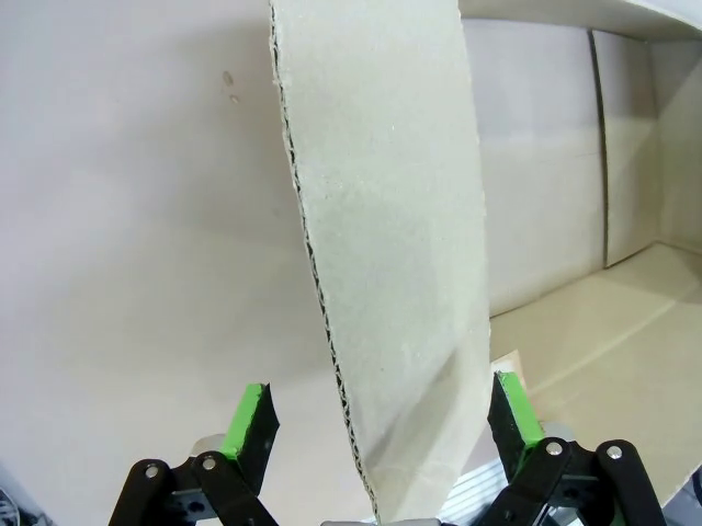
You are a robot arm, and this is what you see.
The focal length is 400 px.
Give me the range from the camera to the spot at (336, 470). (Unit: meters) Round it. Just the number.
0.34
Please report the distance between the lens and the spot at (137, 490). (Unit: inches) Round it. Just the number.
3
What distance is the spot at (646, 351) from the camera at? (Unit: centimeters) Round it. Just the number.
21
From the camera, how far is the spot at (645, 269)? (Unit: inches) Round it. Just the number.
13
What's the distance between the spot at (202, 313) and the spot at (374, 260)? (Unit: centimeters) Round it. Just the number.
19
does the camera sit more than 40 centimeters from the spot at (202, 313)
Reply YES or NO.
NO
